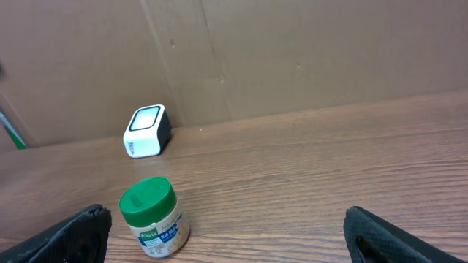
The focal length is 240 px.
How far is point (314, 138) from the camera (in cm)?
47.7
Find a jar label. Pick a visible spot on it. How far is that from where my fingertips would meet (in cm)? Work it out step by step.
Where the fingertips would meet: pixel (231, 217), depth ≈ 9.5 cm
Jar label: pixel (162, 234), depth ≈ 28.3 cm
Ahead = object depth − fingertip depth = 28.3 − 9.5 = 18.8 cm
Right of the fingertips ≈ -8.3 cm
Down from the fingertips ≈ 9.0 cm
Distance = √(ahead² + right² + down²) = √(18.8² + (-8.3)² + 9.0²) = 22.4 cm
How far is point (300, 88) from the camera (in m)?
0.586
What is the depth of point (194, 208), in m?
0.373
